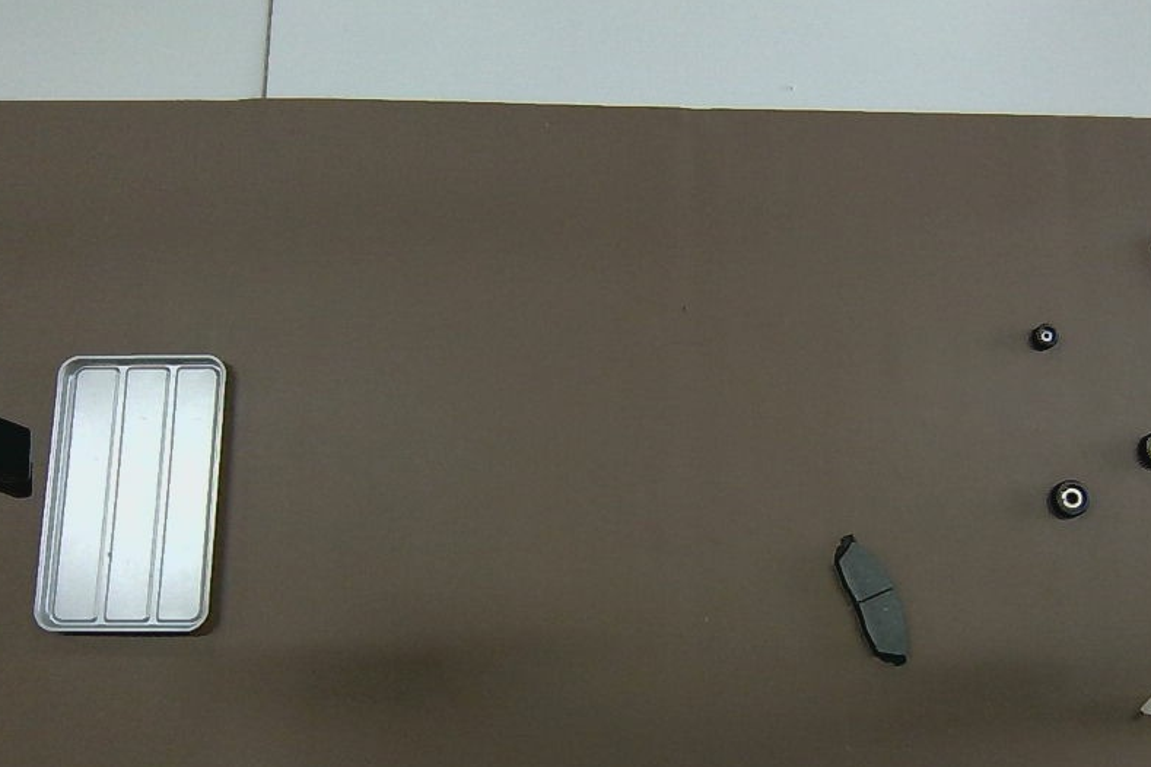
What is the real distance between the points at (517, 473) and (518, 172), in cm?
28.2
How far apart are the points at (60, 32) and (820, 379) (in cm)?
78.5
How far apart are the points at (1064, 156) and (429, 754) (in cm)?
78.7
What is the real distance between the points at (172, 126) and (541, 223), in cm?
35.6
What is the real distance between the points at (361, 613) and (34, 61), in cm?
61.1
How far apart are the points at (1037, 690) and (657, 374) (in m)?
0.430
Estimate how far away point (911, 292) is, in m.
0.906
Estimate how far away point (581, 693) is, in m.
0.859
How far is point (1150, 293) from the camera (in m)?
0.907
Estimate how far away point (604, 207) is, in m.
0.922
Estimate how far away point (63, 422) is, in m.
0.880
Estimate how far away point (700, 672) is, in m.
0.860
